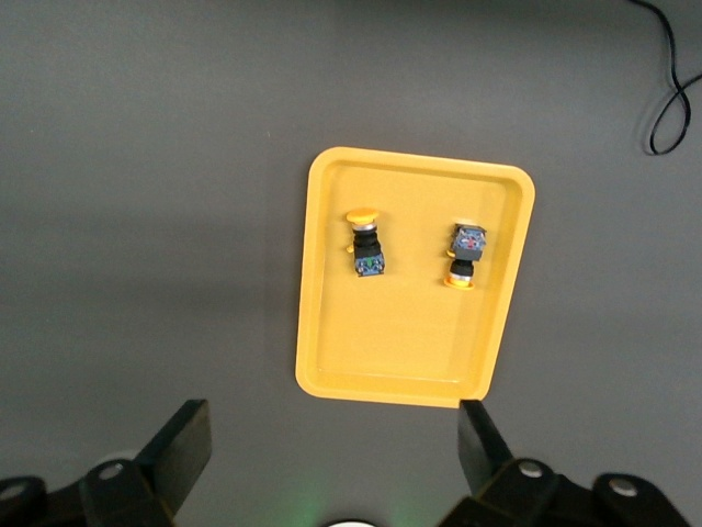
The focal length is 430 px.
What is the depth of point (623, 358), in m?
0.60
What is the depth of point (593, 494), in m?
0.10
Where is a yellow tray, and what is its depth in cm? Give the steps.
Location: (391, 337)
Edge pixels: (302, 268), (512, 291)
Apparent span = √((512 − 302)² + (291 − 268)²) = 211 px
Real span ≈ 26.5 cm
Distance from the camera = focal length × real span / apparent span = 430 × 26.5 / 211 = 54.0 cm
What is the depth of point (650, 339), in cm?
58.8
